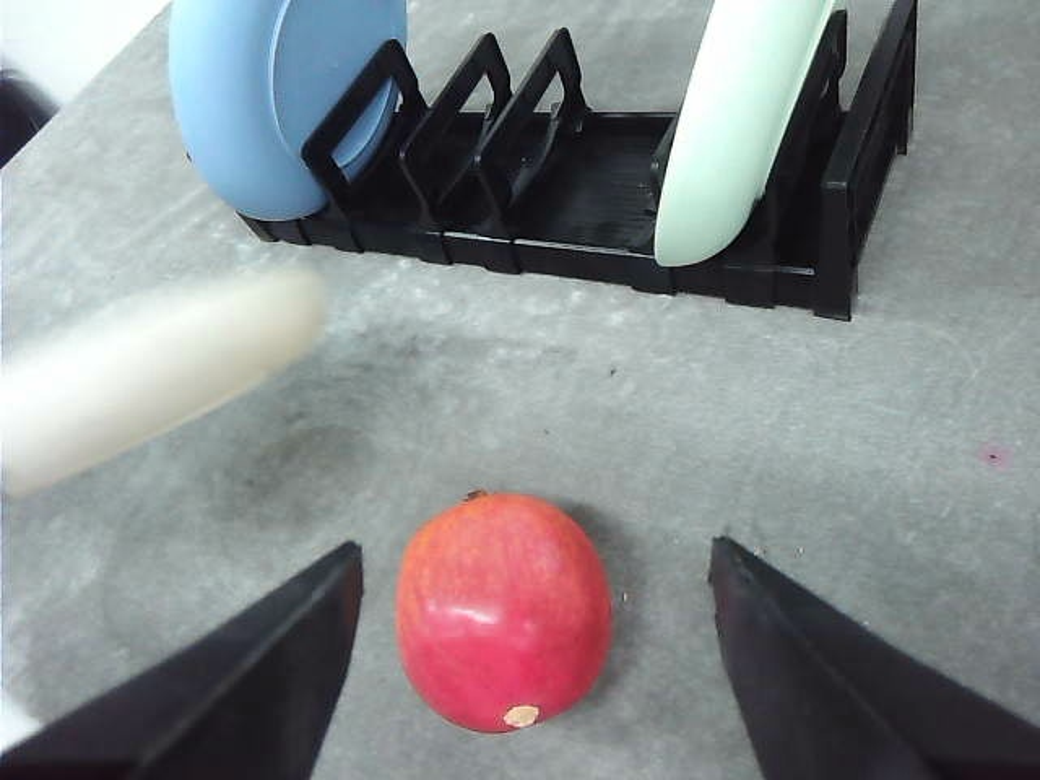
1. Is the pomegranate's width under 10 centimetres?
Yep
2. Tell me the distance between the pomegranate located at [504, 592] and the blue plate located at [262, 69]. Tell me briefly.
Roughly 28.8 centimetres.
